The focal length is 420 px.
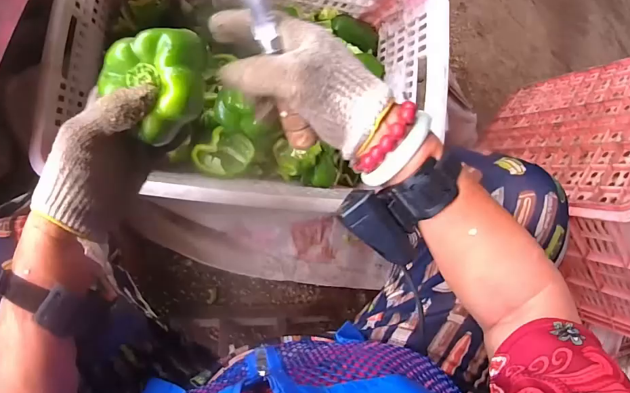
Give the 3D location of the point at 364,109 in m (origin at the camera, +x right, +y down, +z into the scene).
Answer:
(0.035, -0.059, 0.283)

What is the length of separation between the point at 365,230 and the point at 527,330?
148mm

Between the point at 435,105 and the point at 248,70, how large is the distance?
32.1 cm

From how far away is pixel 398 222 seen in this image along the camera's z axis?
0.319 m

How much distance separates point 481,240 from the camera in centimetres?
29.8

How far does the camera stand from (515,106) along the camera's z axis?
0.807 meters

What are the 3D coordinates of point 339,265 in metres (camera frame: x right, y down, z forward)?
(0.050, 0.135, 0.812)

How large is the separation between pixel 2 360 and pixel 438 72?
1.863 ft

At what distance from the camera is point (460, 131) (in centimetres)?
84.2

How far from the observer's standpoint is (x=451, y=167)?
0.303 metres

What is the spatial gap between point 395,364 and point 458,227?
11.1 centimetres

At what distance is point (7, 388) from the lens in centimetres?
21.4

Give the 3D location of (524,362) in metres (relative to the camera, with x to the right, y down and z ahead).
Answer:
(0.148, 0.114, 0.246)

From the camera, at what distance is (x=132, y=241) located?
718mm

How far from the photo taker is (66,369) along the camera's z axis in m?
0.263

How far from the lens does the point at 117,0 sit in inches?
22.49
